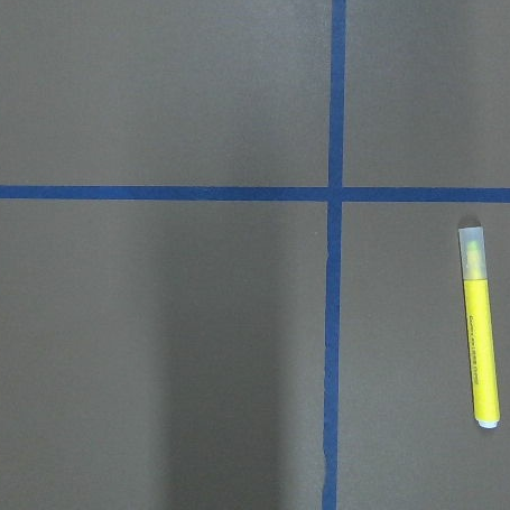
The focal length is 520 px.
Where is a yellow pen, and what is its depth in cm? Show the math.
Location: (478, 330)
Opposite edges: (470, 224), (488, 427)
Apparent size = √((488 − 470)² + (427 − 224)²) = 204 px
Actual size ≈ 13.5 cm
Distance from the camera = focal length × actual size ÷ apparent size = 520 × 13.5 ÷ 204 = 34.4 cm
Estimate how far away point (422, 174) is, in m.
0.36
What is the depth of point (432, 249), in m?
0.36
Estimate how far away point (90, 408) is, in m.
0.38
